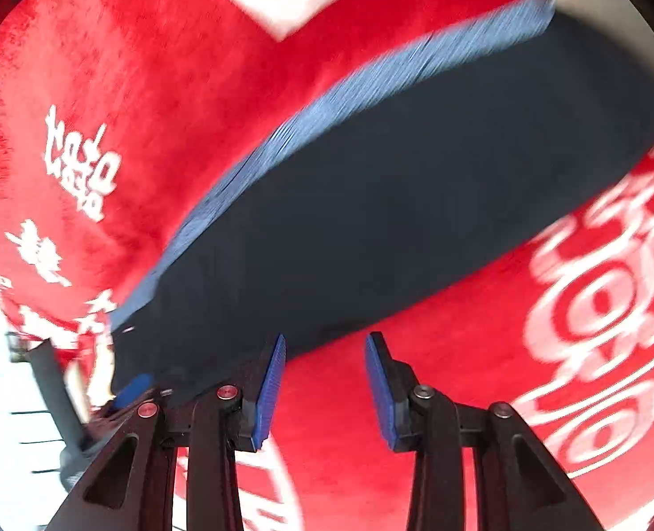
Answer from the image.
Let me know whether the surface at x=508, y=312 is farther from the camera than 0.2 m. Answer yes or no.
no
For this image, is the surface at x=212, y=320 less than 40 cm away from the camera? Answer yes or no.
yes
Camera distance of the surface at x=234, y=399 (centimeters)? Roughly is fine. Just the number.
7
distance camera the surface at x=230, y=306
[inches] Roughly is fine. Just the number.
9
